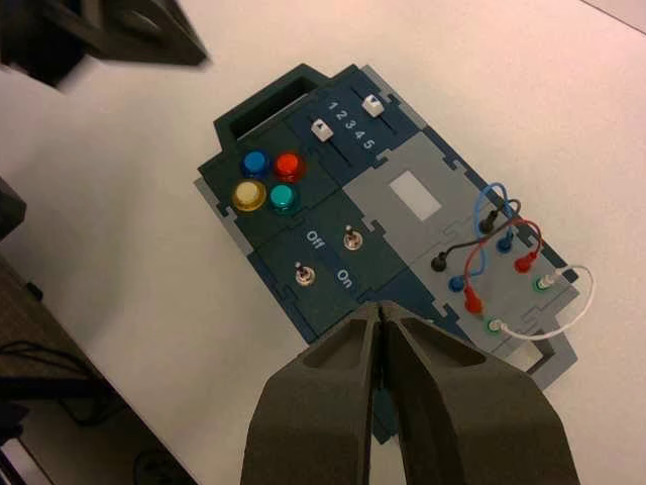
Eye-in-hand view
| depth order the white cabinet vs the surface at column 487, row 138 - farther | not visible |
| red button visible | yes |
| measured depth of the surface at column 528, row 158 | 483 mm |
